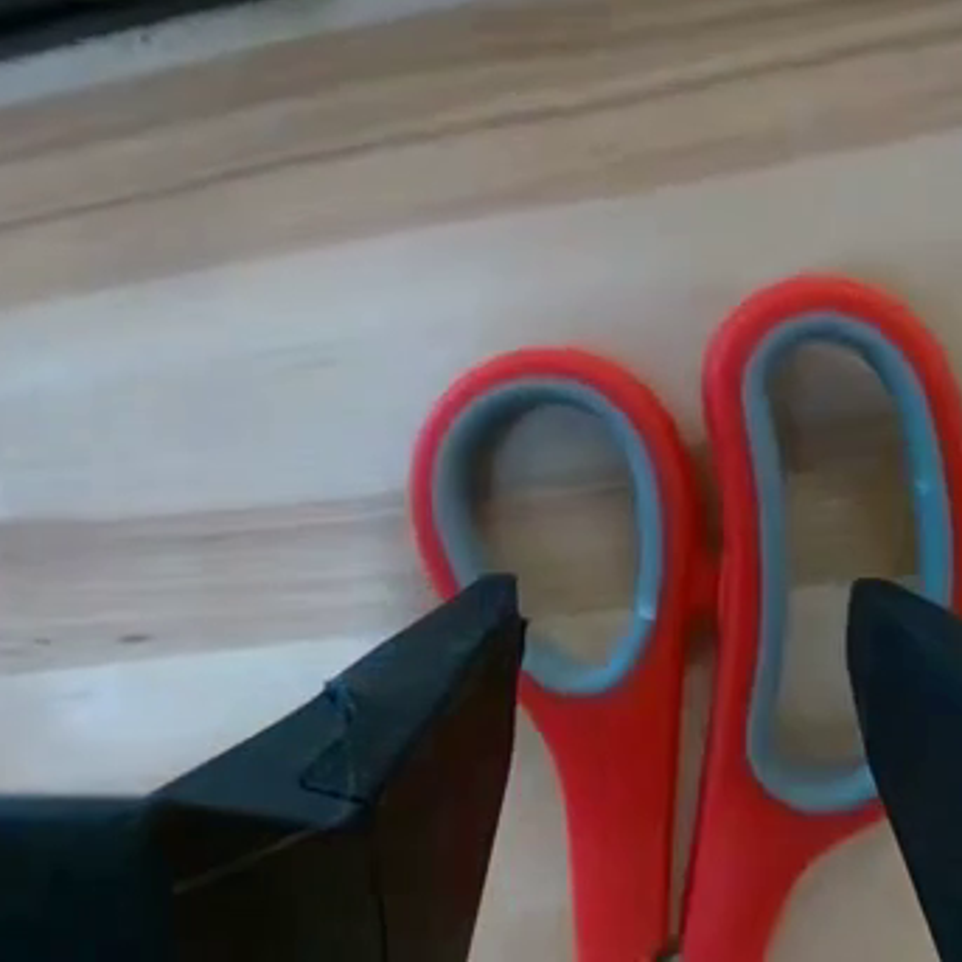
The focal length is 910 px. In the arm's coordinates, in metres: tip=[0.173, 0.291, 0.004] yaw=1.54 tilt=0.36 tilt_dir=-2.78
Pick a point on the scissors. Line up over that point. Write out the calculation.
Scissors: pixel (783, 809)
Going straight down, the gripper lands at: (707, 608)
Offset right in the image ~ 0.010 m
Offset up in the image ~ -0.027 m
Image right, in the arm's axes = (cos(yaw), sin(yaw)) = (cos(1.54), sin(1.54)) = (0.031, 1.000)
Image up, in the arm's axes = (-sin(yaw), cos(yaw)) = (-1.000, 0.031)
Move = offset right * image right + offset up * image up = 0.010 * (0.031, 1.000) + (-0.027) * (-1.000, 0.031) = (0.027, 0.009) m
Goal = tip + move = (0.173, 0.291) + (0.027, 0.009) = (0.200, 0.300) m
Distance to move = sqrt(0.027**2 + 0.009**2) = 0.028 m
Lined up already (within 0.02 m)? 0.028 >= 0.02, so no
